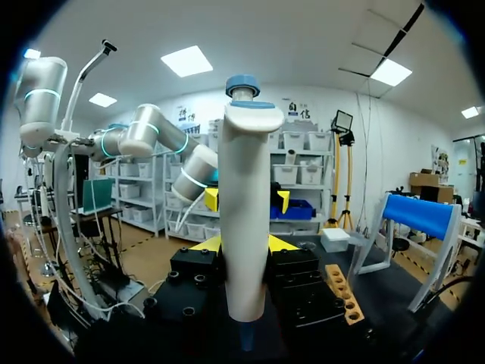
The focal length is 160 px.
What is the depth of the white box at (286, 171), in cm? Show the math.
True span ≈ 23.3 cm
Opposite edges: (286, 164), (286, 184)
Apparent span = 184 - 164 = 20 px
Distance from the camera = focal length · true span / apparent span = 160 · 23.3 / 20 = 186.4 cm
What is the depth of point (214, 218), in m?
2.367
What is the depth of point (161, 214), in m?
2.451
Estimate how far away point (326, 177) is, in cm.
213.9
